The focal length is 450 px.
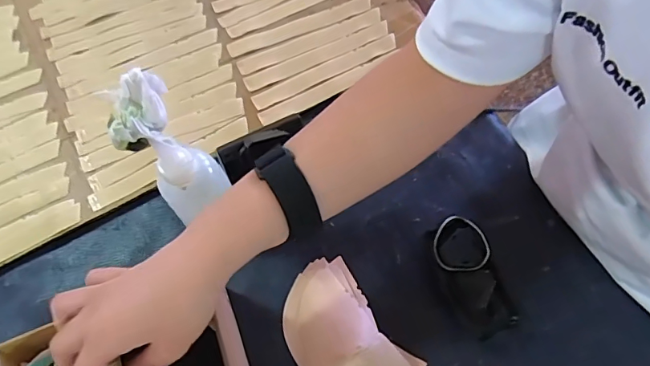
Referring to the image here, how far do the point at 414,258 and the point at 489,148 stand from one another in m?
0.149

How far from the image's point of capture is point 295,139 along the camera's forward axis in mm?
322

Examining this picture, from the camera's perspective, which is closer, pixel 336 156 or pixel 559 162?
pixel 336 156

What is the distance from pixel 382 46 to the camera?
1.711 ft

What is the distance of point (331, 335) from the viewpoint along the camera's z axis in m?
0.387

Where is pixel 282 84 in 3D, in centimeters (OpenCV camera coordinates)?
(-4.8, -11.1, 51.0)

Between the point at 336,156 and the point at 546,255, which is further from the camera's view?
the point at 546,255

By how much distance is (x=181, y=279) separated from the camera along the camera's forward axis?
0.931 ft

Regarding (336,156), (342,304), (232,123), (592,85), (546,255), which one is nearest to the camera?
(592,85)

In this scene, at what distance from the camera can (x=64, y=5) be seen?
0.553 meters

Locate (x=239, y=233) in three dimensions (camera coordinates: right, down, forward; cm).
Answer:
(-5.6, 3.3, 29.4)

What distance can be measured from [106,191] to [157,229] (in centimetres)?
6.5

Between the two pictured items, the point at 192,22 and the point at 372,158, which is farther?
the point at 192,22

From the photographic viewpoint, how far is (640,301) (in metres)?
0.424

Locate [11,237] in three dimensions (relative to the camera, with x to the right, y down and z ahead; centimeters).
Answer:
(-31.1, 5.4, 44.8)

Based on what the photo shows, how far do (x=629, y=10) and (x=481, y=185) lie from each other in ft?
0.939

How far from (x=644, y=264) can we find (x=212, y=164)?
38.0 centimetres

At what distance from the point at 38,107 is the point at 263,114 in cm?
25.1

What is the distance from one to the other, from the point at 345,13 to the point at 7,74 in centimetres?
39.6

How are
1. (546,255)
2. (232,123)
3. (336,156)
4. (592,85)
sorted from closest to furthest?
(592,85) → (336,156) → (546,255) → (232,123)

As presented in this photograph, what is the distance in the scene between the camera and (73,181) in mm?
470

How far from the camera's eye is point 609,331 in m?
0.425

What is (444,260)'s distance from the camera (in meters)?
0.433
